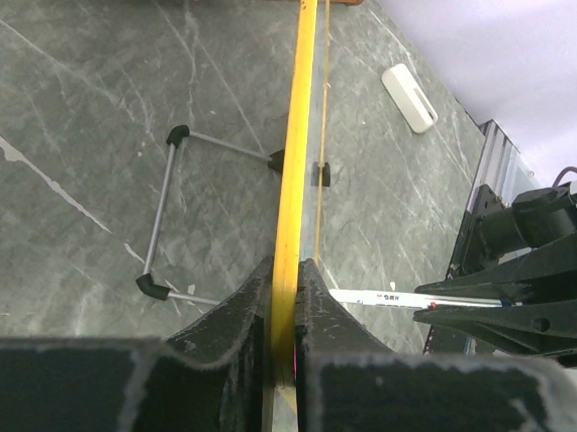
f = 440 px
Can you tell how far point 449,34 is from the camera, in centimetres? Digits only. 74.8
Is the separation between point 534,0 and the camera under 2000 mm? yes
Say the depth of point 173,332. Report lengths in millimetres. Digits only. 334
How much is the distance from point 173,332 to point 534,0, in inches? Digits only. 27.8
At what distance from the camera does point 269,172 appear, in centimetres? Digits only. 44.3
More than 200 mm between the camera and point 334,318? no
